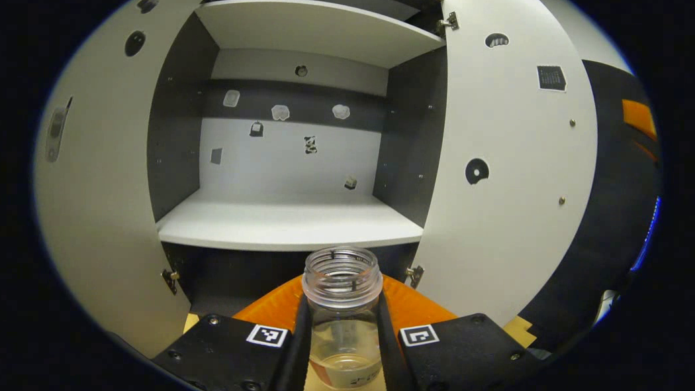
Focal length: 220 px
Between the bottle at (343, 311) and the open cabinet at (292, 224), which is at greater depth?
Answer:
The open cabinet
